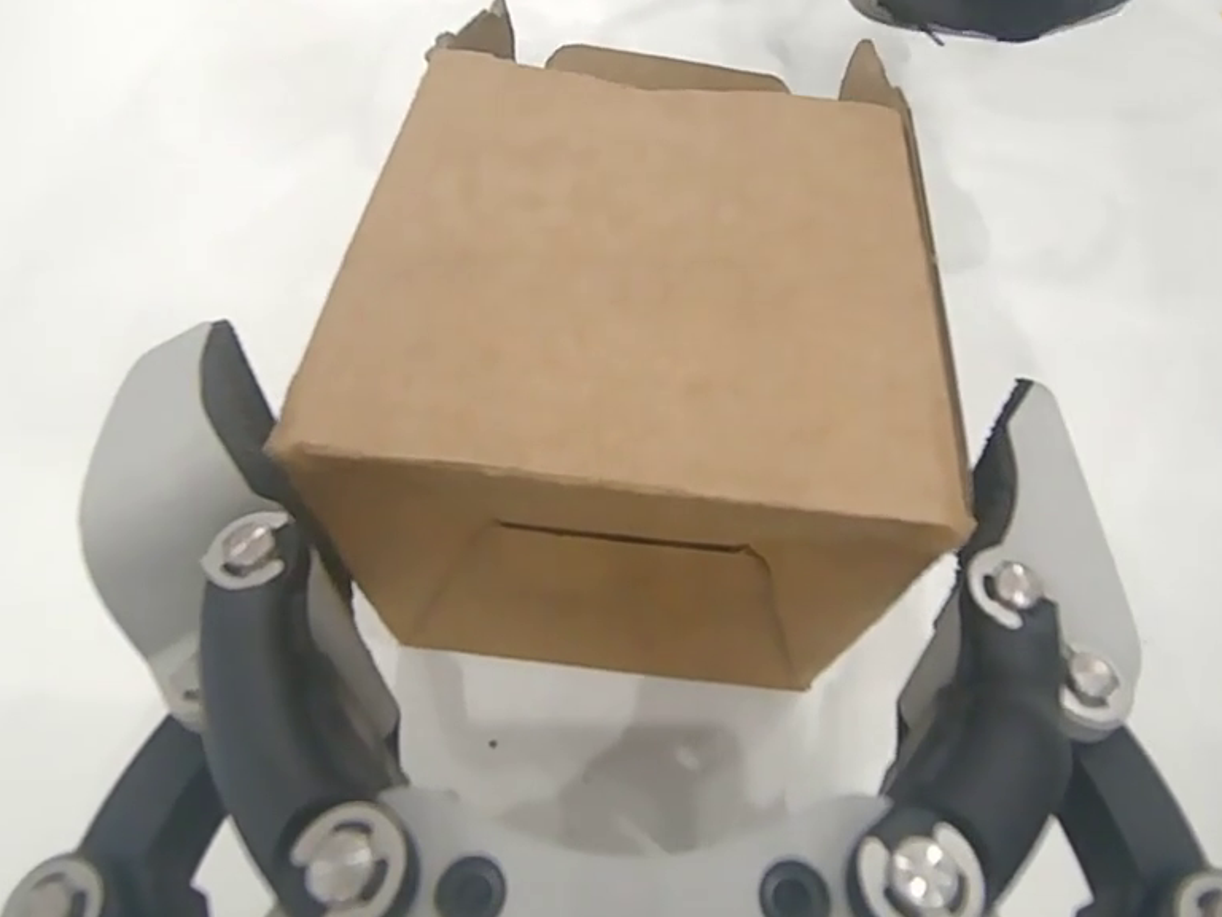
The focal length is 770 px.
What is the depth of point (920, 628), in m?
0.157
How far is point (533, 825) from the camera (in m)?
0.131
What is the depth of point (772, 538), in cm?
9.3
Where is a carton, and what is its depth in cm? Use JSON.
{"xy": [637, 304], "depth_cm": 10.0}
